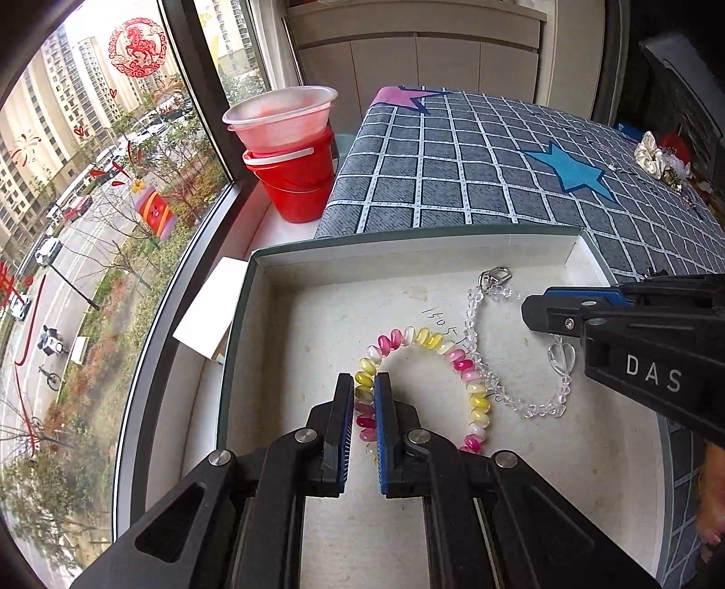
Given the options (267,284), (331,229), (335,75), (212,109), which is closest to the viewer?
(267,284)

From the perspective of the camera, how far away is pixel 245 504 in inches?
2.42

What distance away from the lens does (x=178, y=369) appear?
0.660 m

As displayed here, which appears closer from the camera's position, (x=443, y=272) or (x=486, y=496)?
(x=486, y=496)

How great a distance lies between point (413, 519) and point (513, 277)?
0.477 feet

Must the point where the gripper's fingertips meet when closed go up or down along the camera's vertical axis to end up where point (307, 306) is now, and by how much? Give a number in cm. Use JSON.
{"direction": "up", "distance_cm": 3.7}

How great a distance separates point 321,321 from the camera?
0.156m

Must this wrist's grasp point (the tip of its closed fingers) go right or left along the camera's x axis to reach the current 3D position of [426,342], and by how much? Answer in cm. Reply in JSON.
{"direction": "right", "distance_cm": 3.1}

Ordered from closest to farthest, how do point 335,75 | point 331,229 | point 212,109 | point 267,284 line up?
point 267,284
point 331,229
point 212,109
point 335,75

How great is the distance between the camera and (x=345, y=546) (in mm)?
93

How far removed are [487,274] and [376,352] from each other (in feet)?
0.274

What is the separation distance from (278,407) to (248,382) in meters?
0.022

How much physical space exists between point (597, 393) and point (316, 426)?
148 millimetres

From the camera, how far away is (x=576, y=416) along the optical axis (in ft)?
0.354

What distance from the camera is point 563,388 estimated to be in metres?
0.117

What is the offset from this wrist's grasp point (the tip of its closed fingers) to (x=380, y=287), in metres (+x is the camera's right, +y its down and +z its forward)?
(0.009, -0.048, 0.032)

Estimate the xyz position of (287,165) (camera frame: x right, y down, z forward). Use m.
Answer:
(-0.251, -0.465, 0.791)

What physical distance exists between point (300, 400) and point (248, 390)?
2.7 centimetres

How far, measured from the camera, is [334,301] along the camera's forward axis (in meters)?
0.162

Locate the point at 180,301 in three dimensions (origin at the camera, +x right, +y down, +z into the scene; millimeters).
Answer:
(-536, -26, 679)

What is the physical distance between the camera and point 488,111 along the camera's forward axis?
1.054 feet

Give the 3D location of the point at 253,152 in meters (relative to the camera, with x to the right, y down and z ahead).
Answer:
(-0.381, -0.532, 0.785)

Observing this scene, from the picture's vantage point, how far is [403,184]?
0.221m

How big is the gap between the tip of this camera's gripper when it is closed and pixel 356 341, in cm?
2.5

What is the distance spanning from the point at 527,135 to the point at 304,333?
0.372 meters

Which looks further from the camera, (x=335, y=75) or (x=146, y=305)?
(x=335, y=75)

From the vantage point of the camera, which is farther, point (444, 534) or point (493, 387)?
point (493, 387)
